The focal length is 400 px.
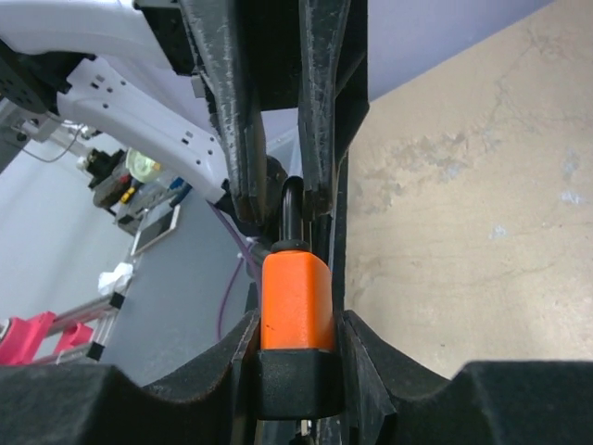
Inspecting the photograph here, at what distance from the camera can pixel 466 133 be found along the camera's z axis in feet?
1.638

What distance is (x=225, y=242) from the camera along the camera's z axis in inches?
28.06

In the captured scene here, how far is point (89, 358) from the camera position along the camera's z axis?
0.760m

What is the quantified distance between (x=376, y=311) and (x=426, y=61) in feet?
1.415

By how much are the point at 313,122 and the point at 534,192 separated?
0.357 meters

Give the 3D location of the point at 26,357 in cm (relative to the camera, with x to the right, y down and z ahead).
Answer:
(-62.3, 31.1, 93.1)

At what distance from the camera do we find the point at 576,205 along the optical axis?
35.7cm

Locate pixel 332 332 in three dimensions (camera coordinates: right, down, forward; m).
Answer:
(0.010, 0.031, 0.111)

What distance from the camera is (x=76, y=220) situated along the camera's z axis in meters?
2.832

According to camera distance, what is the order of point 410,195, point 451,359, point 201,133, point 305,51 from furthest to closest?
point 410,195 > point 201,133 > point 451,359 > point 305,51

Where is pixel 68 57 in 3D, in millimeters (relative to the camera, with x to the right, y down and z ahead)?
(-229, -166, 407)

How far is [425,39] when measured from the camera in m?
0.621

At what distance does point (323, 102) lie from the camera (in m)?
0.121

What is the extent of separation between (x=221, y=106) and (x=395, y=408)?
3.84 inches

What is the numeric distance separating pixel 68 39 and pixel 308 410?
369 mm

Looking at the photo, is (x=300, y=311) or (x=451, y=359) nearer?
(x=300, y=311)

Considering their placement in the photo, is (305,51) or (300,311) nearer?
(300,311)

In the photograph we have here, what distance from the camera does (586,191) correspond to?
0.358 meters

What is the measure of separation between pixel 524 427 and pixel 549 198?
413mm

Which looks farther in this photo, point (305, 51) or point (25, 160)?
point (25, 160)

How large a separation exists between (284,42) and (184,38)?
14.4 cm

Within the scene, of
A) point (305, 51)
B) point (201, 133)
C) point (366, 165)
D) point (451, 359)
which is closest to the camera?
point (305, 51)

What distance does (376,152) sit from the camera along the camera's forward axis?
595 mm
